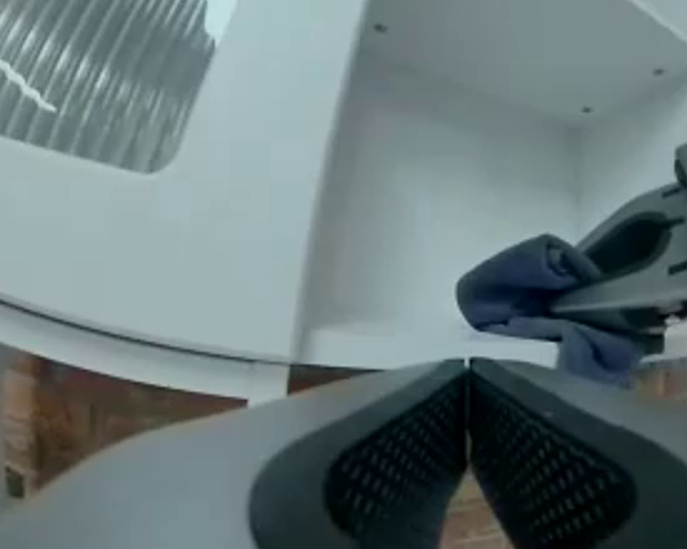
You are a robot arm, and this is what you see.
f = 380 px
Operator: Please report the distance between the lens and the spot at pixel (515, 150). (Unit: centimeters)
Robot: 45.4 centimeters.
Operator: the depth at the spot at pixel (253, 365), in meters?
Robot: 0.166 meters.
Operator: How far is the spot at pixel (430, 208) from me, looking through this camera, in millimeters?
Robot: 435 millimeters.
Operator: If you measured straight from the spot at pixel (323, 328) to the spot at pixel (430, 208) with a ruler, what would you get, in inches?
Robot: 11.8 inches.
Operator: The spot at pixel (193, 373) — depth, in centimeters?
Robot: 16.3 centimeters.
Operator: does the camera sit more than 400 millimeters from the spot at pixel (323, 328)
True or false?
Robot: False.
